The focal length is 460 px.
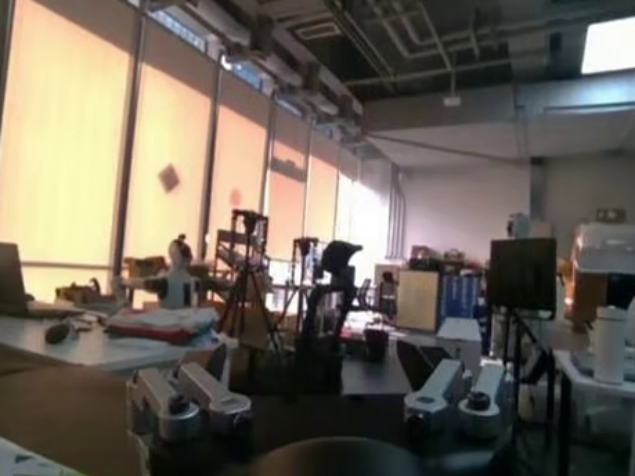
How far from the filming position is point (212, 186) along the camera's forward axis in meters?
5.623

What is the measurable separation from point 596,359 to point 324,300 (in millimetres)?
1078

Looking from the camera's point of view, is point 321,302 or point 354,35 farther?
point 354,35

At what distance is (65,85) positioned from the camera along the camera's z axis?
3.944m

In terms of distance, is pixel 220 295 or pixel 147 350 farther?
pixel 220 295

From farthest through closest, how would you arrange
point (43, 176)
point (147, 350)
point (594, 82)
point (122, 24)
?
point (594, 82) → point (122, 24) → point (43, 176) → point (147, 350)

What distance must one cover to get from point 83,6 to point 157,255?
2.500 m

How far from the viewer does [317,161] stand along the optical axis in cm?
775.1

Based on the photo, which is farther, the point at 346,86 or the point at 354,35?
the point at 346,86

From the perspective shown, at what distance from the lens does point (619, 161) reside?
7218 millimetres

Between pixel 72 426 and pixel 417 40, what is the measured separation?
5.704 m

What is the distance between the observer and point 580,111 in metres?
6.019

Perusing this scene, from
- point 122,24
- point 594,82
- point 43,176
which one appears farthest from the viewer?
point 594,82

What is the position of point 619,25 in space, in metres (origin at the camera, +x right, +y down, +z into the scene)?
(2.997, -2.113, 4.710)

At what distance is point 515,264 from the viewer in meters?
2.165

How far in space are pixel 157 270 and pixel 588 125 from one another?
5.953 meters

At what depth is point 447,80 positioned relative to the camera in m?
6.633

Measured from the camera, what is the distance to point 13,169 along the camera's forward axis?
3.575 m

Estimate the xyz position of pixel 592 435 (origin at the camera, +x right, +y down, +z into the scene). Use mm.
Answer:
(1842, 1323, 3120)

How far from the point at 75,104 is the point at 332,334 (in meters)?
3.364

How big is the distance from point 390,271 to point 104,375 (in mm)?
7144

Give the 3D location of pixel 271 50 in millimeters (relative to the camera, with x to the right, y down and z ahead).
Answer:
(-549, -2215, 5384)

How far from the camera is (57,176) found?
391.1 cm
